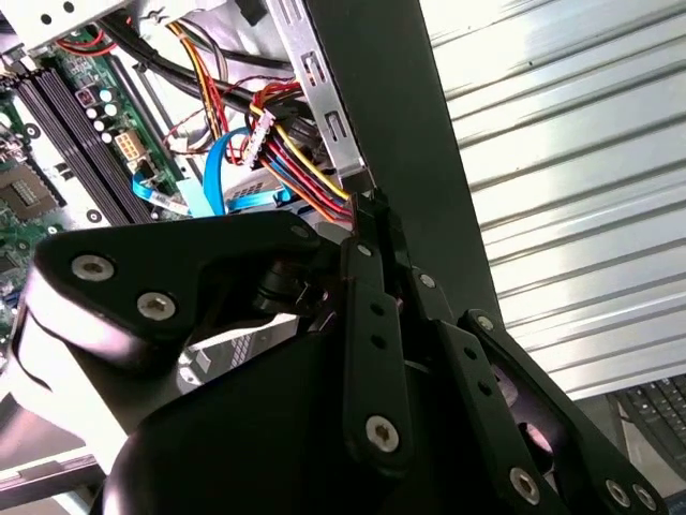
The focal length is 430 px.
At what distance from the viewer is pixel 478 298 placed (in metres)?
0.203

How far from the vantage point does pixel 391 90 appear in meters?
0.158

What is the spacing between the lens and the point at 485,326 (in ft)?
0.391

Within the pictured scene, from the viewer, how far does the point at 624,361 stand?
0.455 metres

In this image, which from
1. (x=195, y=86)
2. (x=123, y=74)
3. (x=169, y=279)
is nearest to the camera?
(x=169, y=279)

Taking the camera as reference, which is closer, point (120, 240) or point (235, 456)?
point (235, 456)

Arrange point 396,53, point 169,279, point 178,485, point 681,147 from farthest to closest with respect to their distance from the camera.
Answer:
point 681,147 → point 396,53 → point 169,279 → point 178,485

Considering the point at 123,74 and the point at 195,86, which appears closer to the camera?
the point at 195,86

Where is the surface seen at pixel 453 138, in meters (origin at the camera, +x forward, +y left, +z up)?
(0.166, -0.044, 0.046)

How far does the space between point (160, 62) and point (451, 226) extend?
20.5cm

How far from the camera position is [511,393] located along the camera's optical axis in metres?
0.109

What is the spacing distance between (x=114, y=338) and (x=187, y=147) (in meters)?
0.275

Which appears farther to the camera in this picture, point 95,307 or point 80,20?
point 80,20

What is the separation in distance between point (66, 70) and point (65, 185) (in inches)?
3.55

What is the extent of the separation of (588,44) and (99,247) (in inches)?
14.04

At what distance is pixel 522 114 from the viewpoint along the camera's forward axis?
1.089 ft

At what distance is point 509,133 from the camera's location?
0.340 metres

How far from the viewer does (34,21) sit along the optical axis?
0.500 feet

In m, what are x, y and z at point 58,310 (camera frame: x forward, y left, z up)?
(0.069, 0.046, -0.009)

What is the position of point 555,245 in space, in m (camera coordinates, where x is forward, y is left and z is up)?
(0.393, -0.200, 0.010)

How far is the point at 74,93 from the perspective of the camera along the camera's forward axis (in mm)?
298

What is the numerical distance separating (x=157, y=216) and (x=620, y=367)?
1.617 feet

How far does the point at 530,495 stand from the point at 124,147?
0.330m
